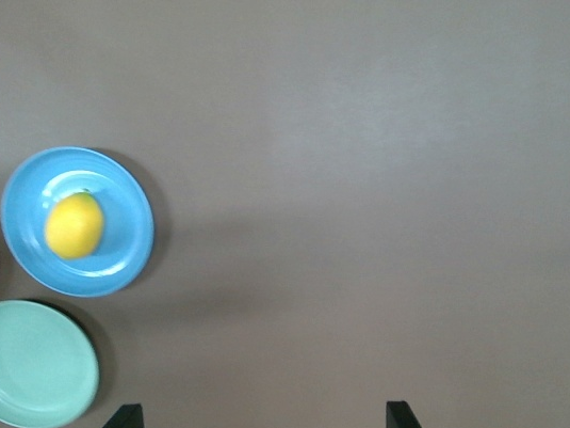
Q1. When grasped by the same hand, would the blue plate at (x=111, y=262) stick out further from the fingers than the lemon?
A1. yes

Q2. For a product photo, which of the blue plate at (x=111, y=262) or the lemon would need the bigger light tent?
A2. the blue plate

